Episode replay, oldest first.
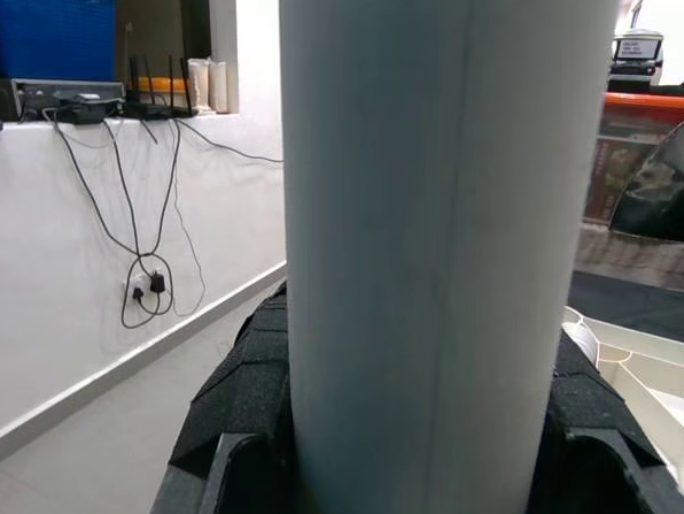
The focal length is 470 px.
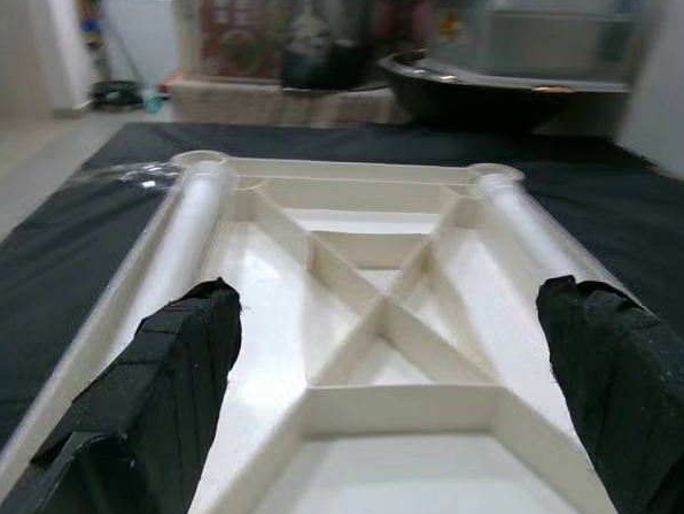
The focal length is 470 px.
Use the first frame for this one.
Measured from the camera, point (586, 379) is 6.9 cm away.
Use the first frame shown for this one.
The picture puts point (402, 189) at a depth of 5.5 cm.
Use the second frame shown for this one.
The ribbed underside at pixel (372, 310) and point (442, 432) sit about 7.9 cm from each other.
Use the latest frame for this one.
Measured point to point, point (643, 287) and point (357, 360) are 26.5 cm apart.
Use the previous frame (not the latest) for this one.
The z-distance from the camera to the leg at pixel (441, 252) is 5.6 cm.
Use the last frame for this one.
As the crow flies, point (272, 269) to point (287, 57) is 77.2 cm.
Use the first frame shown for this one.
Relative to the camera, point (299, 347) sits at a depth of 6.1 cm.
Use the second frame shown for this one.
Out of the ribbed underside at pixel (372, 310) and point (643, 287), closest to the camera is the ribbed underside at pixel (372, 310).
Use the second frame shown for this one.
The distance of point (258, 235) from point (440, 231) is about 15.2 cm.
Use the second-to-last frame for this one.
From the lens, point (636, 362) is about 40.3 cm away.
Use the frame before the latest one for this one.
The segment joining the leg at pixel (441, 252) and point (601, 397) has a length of 3.4 cm.
